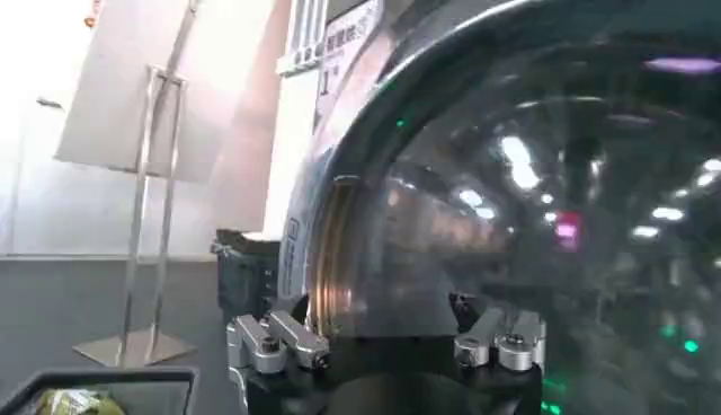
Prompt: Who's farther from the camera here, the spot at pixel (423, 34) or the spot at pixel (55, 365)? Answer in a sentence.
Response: Between the spot at pixel (55, 365) and the spot at pixel (423, 34), the one that lies farther from the camera is the spot at pixel (55, 365).

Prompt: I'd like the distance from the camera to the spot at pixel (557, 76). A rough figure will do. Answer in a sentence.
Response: From where the picture was taken, the spot at pixel (557, 76) is about 0.3 metres away.

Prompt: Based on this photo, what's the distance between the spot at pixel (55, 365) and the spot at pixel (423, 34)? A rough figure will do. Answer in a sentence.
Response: The spot at pixel (55, 365) and the spot at pixel (423, 34) sit about 1.6 metres from each other.

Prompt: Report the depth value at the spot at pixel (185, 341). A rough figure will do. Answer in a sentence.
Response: Measured from the camera, the spot at pixel (185, 341) is 1.6 metres away.

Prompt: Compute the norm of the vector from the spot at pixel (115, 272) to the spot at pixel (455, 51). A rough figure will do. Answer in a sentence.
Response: The distance of the spot at pixel (115, 272) from the spot at pixel (455, 51) is about 3.1 metres.

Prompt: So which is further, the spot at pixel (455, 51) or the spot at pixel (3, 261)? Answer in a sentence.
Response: Comparing the spot at pixel (3, 261) and the spot at pixel (455, 51), the more distant object is the spot at pixel (3, 261).

